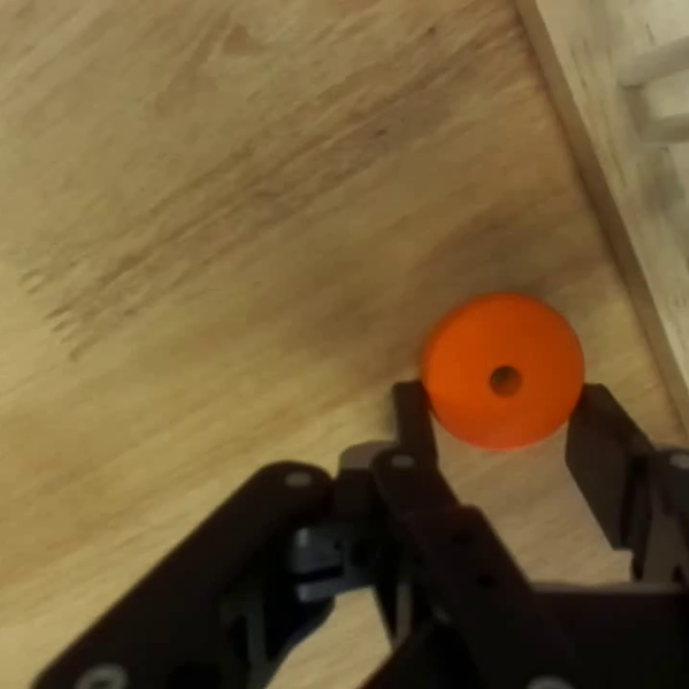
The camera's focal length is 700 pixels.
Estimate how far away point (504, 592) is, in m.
0.086
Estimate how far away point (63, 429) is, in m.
0.166
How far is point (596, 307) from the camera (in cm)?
17.6
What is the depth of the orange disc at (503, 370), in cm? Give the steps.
Physical size ≈ 3.6 cm
Opposite edges: (430, 397), (579, 343)
Apparent size = √((579 − 430)² + (397 − 343)²) = 158 px
Distance = focal length × physical size ÷ apparent size = 700 × 3.6 ÷ 158 = 15.9 cm
